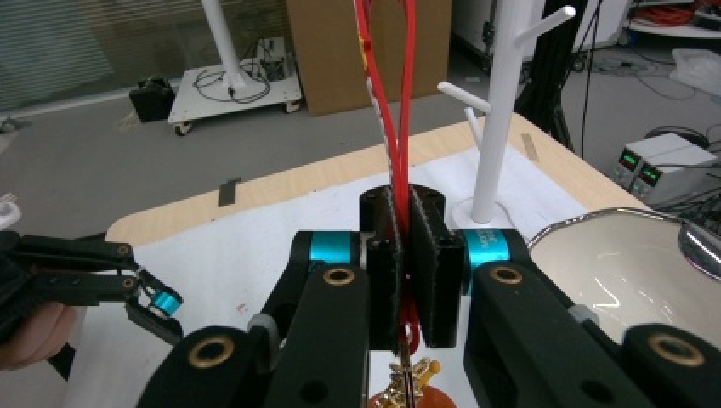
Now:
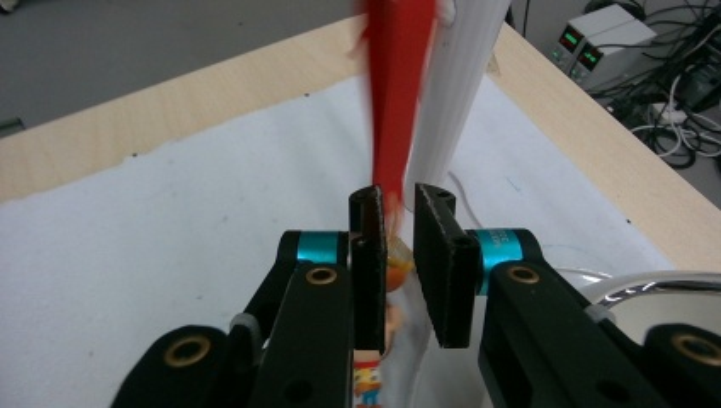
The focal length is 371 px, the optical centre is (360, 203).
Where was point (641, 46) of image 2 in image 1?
[703, 167]
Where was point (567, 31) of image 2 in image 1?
[625, 153]
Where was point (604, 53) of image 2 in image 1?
[663, 171]
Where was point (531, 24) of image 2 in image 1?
[588, 147]
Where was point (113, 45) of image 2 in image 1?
[246, 155]
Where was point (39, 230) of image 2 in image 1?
[265, 223]
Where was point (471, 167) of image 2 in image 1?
[515, 206]
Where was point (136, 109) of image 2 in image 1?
[309, 172]
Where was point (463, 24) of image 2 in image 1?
[495, 113]
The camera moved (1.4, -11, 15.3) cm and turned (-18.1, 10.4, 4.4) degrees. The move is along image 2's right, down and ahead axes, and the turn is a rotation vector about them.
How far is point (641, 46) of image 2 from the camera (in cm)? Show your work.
In image 1: (703, 167)
Lens distortion: small
Corrected for the turn = (703, 167) rotated by (18.1, -10.4, -4.4) degrees = (610, 31)
Parallax in x = 610 - 641 = -31 px
Pixels from centre = 610 - 360 = 250 px
Depth = (focal length * move right - pixels from centre * move ahead) / parallax = (371 * 1.4 - 250 * 15.3) / (-31) = (519.4 - 3825) / (-31) = -3305.6 / (-31) = 106.6 cm
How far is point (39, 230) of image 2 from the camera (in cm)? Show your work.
In image 1: (265, 223)
Lens distortion: small
Corrected for the turn = (265, 223) rotated by (18.1, -10.4, -4.4) degrees = (181, 111)
Parallax in x = 181 - 39 = 142 px
Pixels from centre = 181 - 360 = -179 px
Depth = (focal length * move right - pixels from centre * move ahead) / parallax = (371 * 1.4 - (-179) * 15.3) / 142 = (519.4 - (-2738.7)) / 142 = 3258.1 / 142 = 22.9 cm
